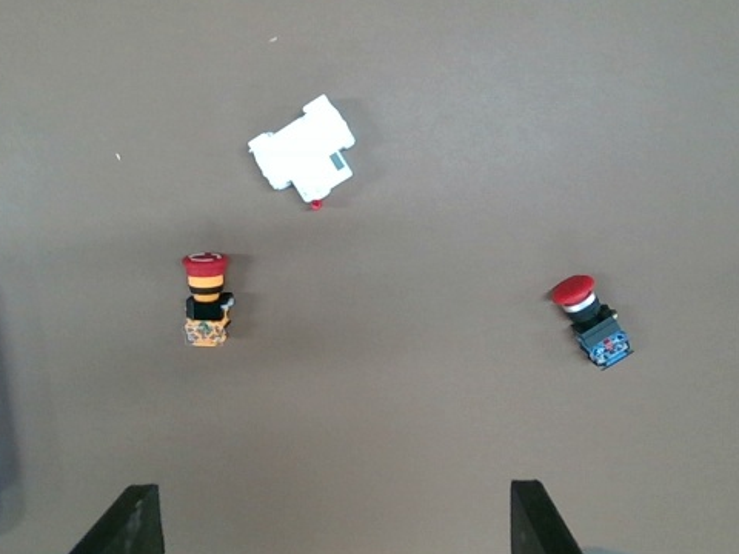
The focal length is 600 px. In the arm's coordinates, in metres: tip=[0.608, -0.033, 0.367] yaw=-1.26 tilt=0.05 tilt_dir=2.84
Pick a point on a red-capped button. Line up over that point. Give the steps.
Red-capped button: at (571, 290)
Spot straight below the gripper: (370, 277)
Offset right in the image ~ 0.172 m
Offset up in the image ~ -0.008 m
Image right, in the arm's axes = (cos(yaw), sin(yaw)) = (cos(-1.26), sin(-1.26)) = (0.306, -0.952)
Image up, in the arm's axes = (-sin(yaw), cos(yaw)) = (0.952, 0.306)
Move = offset right * image right + offset up * image up = 0.172 * (0.306, -0.952) + (-0.008) * (0.952, 0.306) = (0.045, -0.166) m
Target = tip + move = (0.608, -0.033) + (0.045, -0.166) = (0.653, -0.199) m
Distance to move = sqrt(0.045**2 + (-0.166)**2) = 0.172 m
Lined up before the move (within 0.02 m)? 0.172 >= 0.02, so no
